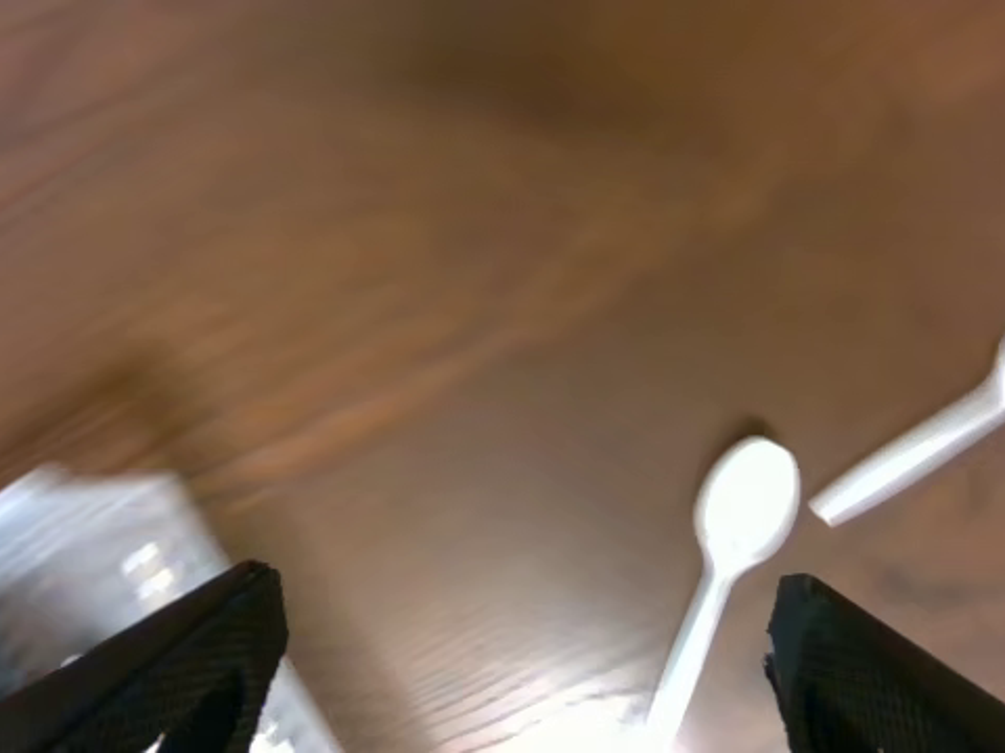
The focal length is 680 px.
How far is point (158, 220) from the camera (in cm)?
35.5
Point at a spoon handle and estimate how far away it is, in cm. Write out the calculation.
Position in the image: (964, 421)
Edges: (819, 515), (998, 400)
Span in the image = sqrt((998 - 819)^2 + (515 - 400)^2) = 213 px
Actual span ≈ 10.1 cm
Depth = focal length * actual span / span in the image = 680 * 10.1 / 213 = 32.2 cm
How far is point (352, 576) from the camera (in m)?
0.34
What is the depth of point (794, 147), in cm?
33.1
